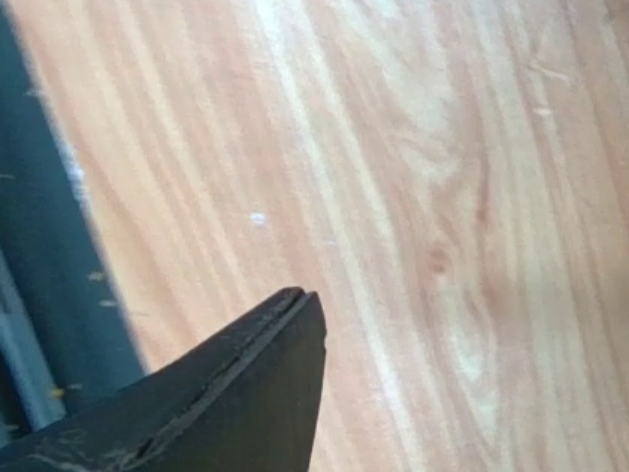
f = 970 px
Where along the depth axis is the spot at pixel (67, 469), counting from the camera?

0.090 meters

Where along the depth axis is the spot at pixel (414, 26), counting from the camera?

0.202 meters

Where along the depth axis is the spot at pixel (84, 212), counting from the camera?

0.236 meters

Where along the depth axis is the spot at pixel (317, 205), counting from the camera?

0.216 meters

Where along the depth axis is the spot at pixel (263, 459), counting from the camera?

0.120 meters

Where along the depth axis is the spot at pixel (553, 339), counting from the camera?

0.204 meters

